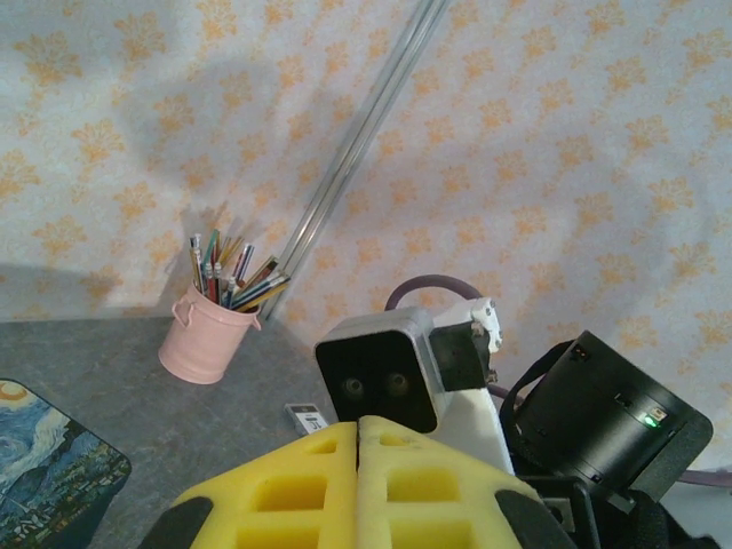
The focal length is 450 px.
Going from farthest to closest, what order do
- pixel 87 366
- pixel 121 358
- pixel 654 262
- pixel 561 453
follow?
1. pixel 654 262
2. pixel 121 358
3. pixel 87 366
4. pixel 561 453

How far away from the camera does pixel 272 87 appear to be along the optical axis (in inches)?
25.52

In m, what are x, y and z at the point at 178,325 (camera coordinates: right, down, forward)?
(-0.231, 0.063, 0.570)

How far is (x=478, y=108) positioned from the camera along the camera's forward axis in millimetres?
750

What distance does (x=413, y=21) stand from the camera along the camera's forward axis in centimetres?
77.9

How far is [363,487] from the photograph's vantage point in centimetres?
6.4

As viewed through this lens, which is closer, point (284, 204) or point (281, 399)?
point (281, 399)

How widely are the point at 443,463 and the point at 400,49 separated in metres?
0.839

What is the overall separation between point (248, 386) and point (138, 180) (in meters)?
0.314

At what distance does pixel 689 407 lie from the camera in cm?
19.5

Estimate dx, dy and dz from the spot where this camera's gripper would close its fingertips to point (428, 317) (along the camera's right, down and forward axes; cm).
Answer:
(2.3, -2.0, 6.9)

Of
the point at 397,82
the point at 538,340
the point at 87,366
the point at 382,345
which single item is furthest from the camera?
the point at 397,82

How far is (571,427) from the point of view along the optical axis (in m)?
0.203

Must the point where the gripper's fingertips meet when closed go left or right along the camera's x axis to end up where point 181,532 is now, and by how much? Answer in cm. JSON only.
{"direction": "left", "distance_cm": 2.3}

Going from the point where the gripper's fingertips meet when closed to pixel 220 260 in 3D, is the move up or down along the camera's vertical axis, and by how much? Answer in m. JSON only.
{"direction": "up", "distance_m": 0.055}

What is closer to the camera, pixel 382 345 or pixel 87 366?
pixel 382 345

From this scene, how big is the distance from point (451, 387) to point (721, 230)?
62.5 centimetres

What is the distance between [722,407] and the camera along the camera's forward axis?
1.904 ft

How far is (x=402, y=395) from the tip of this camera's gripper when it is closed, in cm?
6.7

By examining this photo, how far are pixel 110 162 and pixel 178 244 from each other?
0.173 m

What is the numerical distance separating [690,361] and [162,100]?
2.483 ft

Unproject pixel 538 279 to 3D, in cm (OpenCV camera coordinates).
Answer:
(27.5, 0.6, 69.3)

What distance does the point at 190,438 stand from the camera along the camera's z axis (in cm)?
49.4

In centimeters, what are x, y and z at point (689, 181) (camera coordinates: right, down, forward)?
(44.8, -12.9, 60.7)

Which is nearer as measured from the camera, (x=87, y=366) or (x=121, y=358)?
(x=87, y=366)

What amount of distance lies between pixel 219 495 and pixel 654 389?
195 millimetres

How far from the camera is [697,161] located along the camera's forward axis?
1.980ft
